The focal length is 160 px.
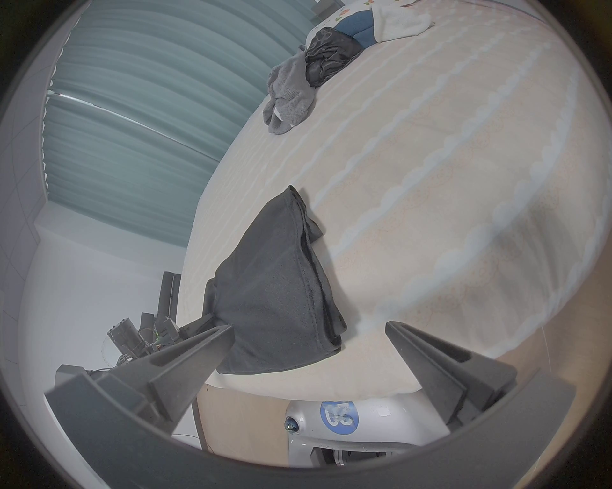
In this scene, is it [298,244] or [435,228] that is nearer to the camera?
[435,228]

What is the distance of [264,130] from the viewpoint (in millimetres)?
516

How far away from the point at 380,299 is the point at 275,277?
0.383 feet

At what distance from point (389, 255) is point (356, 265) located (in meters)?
0.031

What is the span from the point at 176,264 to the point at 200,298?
231.9 cm

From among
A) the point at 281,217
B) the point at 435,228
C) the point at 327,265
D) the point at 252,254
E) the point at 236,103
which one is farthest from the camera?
the point at 236,103

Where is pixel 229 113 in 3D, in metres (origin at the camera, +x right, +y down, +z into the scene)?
(-0.669, -1.159, 1.136)

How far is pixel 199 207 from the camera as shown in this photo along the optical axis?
47.61 inches

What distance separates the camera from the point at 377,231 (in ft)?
0.461

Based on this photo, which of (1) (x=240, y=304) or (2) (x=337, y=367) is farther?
(1) (x=240, y=304)

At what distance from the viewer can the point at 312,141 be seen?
0.851ft

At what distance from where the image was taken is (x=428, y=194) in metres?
0.114

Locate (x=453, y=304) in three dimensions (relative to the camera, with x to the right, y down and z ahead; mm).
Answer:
(99, 39, 84)

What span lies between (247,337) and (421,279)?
0.705 ft

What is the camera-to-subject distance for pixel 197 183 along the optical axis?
1.582 meters

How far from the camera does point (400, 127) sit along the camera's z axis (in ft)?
0.478

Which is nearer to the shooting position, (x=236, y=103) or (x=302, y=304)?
(x=302, y=304)

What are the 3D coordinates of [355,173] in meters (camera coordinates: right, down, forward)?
(0.057, -0.082, 0.177)

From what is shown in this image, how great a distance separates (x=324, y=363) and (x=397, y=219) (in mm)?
147

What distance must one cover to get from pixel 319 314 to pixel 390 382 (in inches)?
3.25

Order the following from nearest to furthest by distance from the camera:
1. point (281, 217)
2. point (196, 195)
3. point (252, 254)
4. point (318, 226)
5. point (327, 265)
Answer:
point (327, 265), point (318, 226), point (281, 217), point (252, 254), point (196, 195)

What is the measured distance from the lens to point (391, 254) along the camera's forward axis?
12.6cm

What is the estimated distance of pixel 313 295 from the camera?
0.151 metres
